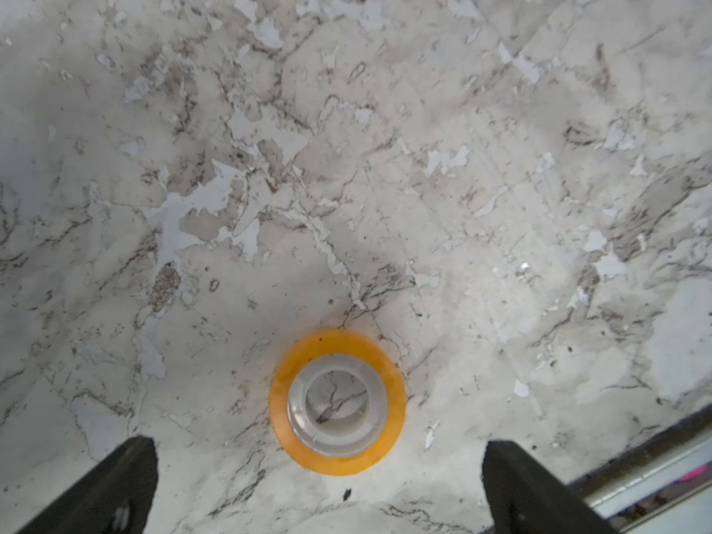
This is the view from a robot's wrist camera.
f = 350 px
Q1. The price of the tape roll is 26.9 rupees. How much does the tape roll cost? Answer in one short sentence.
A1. The tape roll costs 26.9 rupees.

Q2. The spot at x=598, y=281 vs the spot at x=83, y=204, which is nearer the lens?
A2. The spot at x=83, y=204.

Q3. Tell me the distance from the viewpoint to the marble table at pixel x=353, y=156. Answer in centimetres.
A3. About 13.6 cm.

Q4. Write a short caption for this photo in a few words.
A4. Tape roll on a marbled surface

Q5. Guess how far the spot at x=496, y=139 is from the lens. Answer in centimetres.
A5. About 14.3 cm.

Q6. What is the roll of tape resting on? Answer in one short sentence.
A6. The roll of tape is on a marble-patterned surface.

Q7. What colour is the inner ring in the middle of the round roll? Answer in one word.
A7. White

Q8. What distance separates the spot at x=511, y=57 from the camera (centimetres)?
A8. About 14.0 cm.

